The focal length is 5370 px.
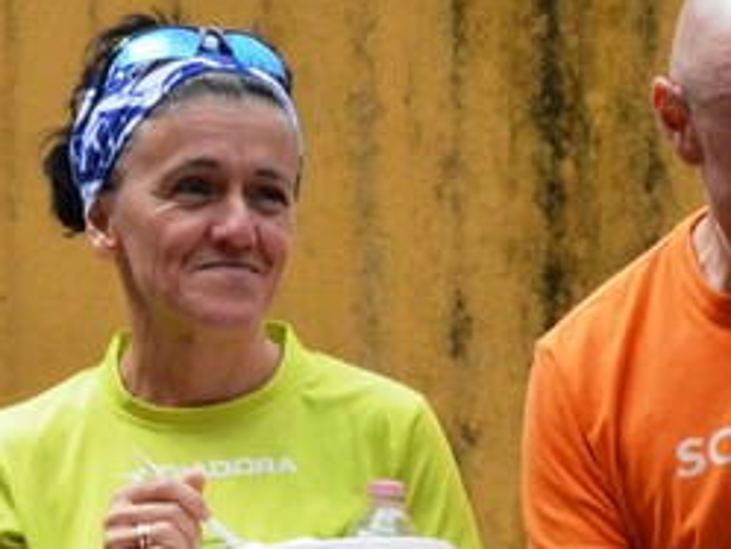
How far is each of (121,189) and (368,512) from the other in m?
0.71

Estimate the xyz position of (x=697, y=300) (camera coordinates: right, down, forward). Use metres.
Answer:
(0.54, 0.04, 8.76)

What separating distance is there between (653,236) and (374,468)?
6411 mm

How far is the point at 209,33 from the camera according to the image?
8.78 m

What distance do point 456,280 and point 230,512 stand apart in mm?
6927

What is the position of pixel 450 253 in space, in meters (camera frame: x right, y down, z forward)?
(0.24, -0.06, 15.19)

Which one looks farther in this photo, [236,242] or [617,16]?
[617,16]

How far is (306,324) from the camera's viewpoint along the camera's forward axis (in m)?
15.5

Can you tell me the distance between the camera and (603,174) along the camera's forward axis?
48.7ft

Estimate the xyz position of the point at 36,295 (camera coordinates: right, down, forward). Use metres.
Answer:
(-0.99, 0.06, 16.21)

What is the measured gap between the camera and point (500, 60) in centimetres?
1507

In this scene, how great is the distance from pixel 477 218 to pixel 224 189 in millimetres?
6678

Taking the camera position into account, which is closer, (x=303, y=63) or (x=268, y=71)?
(x=268, y=71)

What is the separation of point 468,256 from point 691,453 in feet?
21.7

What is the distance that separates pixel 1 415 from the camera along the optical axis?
28.9 feet

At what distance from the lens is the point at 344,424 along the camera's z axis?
8490 mm

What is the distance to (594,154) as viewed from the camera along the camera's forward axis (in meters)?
14.9

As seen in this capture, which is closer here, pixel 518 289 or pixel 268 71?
pixel 268 71

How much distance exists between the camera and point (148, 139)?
8.53 meters

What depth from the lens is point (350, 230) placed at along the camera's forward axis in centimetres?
1540

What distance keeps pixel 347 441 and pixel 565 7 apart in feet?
21.6
